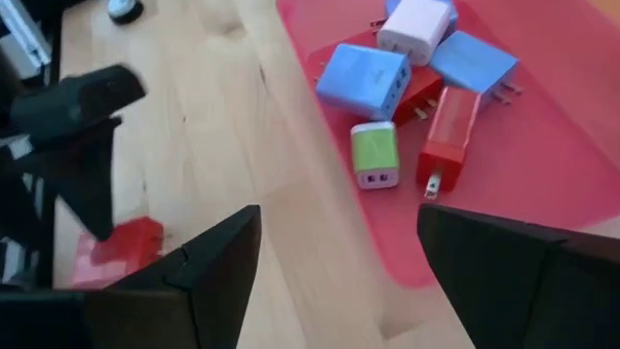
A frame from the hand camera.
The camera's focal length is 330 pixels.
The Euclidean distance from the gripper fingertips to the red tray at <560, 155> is 21.1 cm.
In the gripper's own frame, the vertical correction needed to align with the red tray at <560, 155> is 2.2 cm down.
